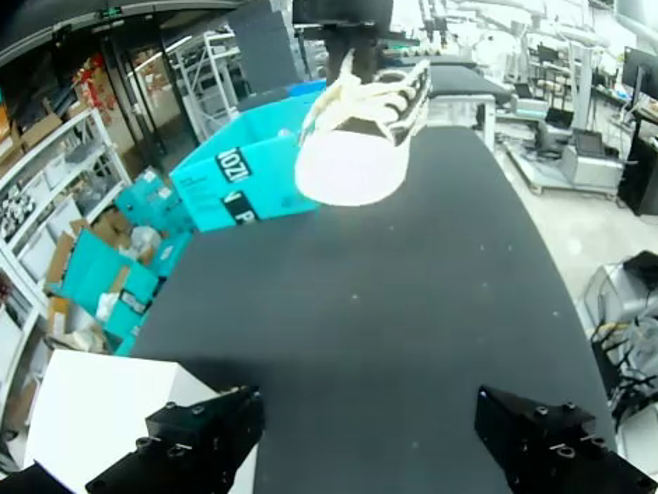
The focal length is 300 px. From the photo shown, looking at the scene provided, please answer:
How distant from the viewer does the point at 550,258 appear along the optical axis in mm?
337

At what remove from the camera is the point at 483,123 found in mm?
1282

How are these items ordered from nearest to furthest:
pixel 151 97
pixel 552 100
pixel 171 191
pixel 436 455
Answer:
pixel 436 455 → pixel 171 191 → pixel 552 100 → pixel 151 97

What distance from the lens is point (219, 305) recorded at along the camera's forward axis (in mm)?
436

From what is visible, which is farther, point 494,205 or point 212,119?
point 212,119

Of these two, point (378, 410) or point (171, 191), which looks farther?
point (171, 191)

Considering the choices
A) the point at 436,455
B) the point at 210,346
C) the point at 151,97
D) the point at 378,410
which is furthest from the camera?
the point at 151,97

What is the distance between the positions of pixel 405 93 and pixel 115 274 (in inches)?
69.19

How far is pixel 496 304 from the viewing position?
31.0 cm

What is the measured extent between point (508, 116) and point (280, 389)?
330.9cm

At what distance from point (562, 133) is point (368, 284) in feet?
7.578

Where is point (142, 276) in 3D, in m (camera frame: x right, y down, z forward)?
(-0.883, 0.101, 1.186)

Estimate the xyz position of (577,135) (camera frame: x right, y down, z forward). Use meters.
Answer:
(1.544, -0.817, 1.315)

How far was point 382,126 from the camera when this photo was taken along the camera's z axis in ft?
0.740

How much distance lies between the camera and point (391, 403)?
0.851 ft

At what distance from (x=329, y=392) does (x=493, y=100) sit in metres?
1.431

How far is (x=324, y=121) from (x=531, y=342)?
0.312m

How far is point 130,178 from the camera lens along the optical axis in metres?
2.441

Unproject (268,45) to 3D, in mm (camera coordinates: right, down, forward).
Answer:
(-398, -1202, 1433)

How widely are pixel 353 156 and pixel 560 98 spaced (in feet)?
13.086

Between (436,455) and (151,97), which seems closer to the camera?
(436,455)

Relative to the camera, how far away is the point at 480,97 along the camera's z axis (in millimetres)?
1139

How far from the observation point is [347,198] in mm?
215
